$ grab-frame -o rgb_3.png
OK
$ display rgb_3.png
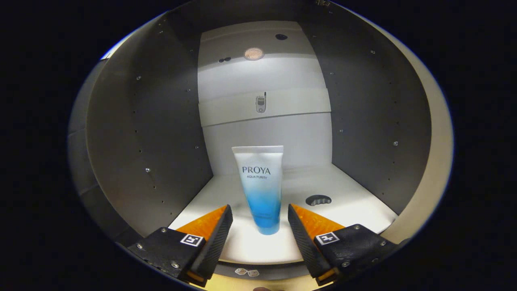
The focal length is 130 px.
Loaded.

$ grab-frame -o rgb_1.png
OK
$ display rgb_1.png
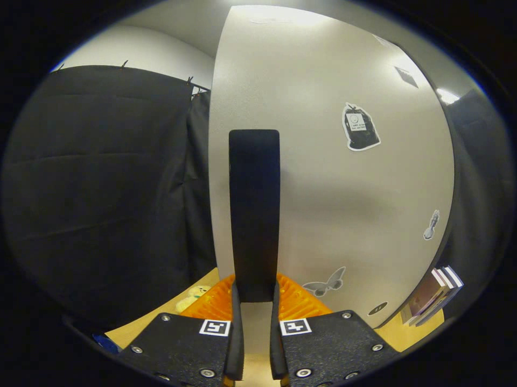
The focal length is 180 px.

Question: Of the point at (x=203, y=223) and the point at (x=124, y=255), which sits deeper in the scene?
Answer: point at (x=203, y=223)

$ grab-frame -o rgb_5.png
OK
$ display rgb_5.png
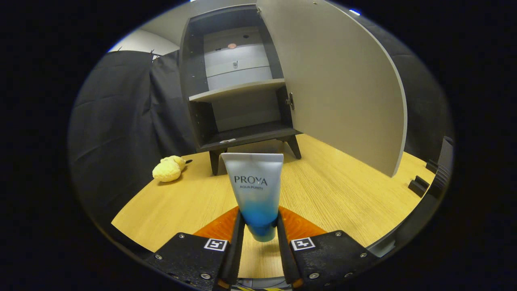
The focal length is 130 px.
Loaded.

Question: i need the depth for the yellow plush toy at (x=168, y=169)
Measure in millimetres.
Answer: 438

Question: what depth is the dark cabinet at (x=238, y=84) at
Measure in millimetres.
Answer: 364

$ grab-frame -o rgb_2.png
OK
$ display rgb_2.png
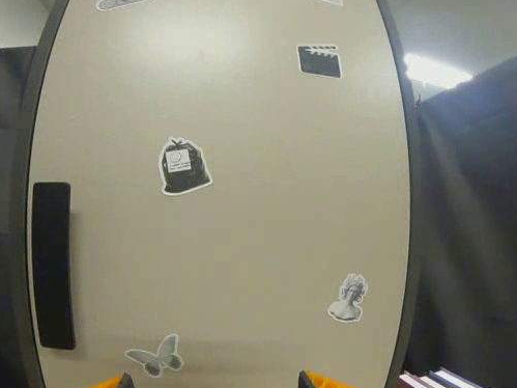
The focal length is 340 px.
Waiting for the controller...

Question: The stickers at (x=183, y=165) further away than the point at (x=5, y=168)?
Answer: no

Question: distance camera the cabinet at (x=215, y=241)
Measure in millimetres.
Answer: 296

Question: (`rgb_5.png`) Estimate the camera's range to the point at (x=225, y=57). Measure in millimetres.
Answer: 535

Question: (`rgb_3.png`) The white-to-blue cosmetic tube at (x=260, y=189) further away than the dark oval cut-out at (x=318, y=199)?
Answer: no

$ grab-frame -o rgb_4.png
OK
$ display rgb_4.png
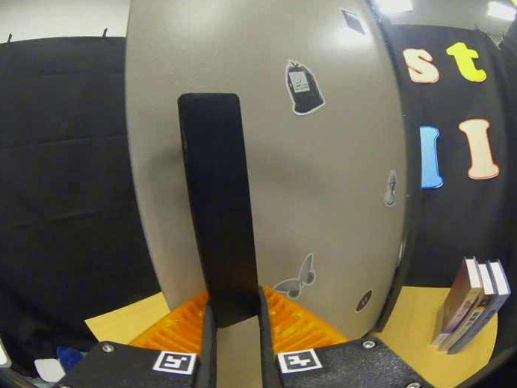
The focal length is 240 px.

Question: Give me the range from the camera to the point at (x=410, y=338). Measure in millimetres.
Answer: 429

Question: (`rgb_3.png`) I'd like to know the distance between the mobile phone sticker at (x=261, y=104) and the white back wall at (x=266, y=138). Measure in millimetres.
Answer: 95

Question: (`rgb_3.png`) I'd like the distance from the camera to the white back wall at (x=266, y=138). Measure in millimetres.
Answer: 316

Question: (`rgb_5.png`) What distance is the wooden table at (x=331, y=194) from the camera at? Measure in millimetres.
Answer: 257

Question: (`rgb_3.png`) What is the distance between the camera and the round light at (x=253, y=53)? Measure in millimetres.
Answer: 275

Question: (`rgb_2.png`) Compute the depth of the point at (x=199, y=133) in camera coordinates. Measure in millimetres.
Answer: 305

